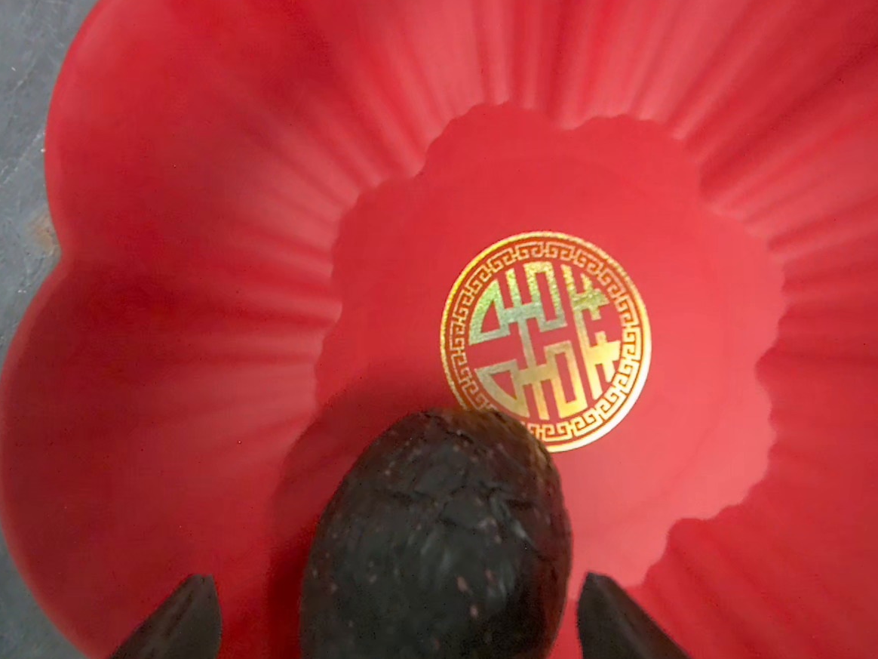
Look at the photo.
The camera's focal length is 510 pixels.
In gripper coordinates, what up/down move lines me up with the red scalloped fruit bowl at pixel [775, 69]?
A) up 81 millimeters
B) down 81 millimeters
A
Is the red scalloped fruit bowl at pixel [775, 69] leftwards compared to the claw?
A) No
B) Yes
A
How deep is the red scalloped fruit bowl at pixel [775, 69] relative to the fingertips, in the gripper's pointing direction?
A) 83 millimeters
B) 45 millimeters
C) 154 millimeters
A
